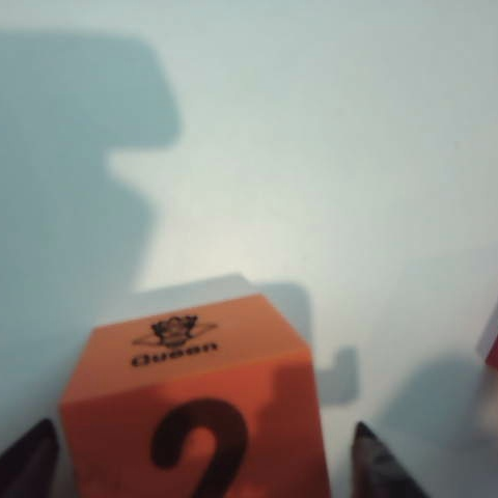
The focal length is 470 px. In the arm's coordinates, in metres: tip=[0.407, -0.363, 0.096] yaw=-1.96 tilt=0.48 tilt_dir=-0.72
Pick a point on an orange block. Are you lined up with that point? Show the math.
Orange block: pixel (192, 402)
Spot straight below the gripper: (202, 438)
Offset right in the picture ≈ -0.002 m
Offset up in the picture ≈ 0.010 m
Picture right, in the arm's axes = (cos(yaw), sin(yaw)) = (cos(-1.96), sin(-1.96)) = (-0.379, -0.925)
Picture up, in the arm's axes = (-sin(yaw), cos(yaw)) = (0.925, -0.379)
Move = offset right · picture right + offset up · picture up = -0.002 · (-0.379, -0.925) + 0.010 · (0.925, -0.379) = (0.010, -0.002) m
Target = tip + move = (0.407, -0.363) + (0.010, -0.002) = (0.417, -0.365) m
Length of the move = √(0.010² + (-0.002)²) = 0.010 m
Lined up (within 0.02 m)? 0.010 < 0.02, so yes
